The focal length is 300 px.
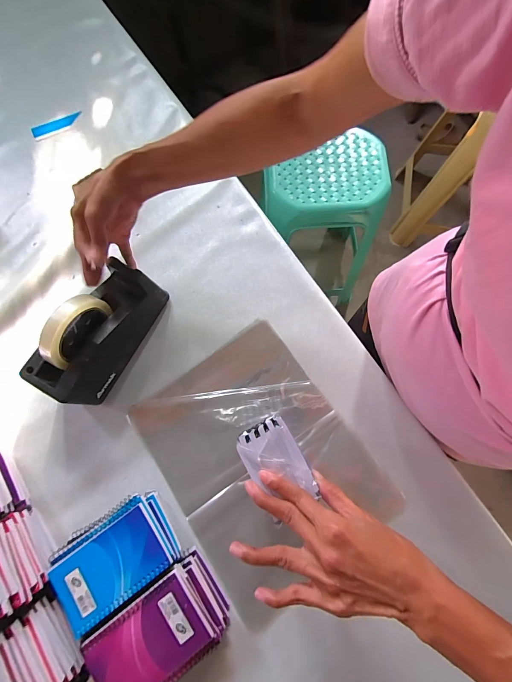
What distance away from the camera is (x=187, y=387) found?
17.82 inches

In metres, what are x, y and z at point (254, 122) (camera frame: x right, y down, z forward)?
(-0.001, -0.217, 0.297)

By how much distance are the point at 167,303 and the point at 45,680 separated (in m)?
0.47

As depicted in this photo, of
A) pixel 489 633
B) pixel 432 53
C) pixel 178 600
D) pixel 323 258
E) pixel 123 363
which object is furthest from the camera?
pixel 323 258

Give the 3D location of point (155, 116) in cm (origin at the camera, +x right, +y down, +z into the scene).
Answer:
(-19.4, -43.3, 57.9)

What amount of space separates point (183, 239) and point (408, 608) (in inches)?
21.30

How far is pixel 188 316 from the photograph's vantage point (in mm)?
489

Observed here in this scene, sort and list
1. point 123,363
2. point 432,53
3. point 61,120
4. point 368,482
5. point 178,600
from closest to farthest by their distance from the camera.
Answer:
1. point 432,53
2. point 178,600
3. point 368,482
4. point 123,363
5. point 61,120

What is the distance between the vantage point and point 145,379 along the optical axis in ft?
1.52

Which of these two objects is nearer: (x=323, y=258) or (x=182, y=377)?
(x=182, y=377)

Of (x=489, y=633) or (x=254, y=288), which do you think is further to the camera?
(x=254, y=288)

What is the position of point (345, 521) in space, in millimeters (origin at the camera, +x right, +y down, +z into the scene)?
(77, 155, 258)

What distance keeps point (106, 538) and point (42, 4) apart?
1071mm

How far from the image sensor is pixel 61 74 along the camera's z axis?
60.9 centimetres

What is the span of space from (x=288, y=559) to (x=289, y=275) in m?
0.39

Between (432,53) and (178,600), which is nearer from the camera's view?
(432,53)

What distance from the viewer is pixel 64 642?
14.41 inches

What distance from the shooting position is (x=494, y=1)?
5.70 inches

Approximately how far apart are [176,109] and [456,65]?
22.79 inches

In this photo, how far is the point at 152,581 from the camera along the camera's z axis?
366 mm

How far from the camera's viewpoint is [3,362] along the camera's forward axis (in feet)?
1.56

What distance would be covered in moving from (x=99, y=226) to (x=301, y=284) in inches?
11.82

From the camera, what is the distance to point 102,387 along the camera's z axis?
0.44 metres
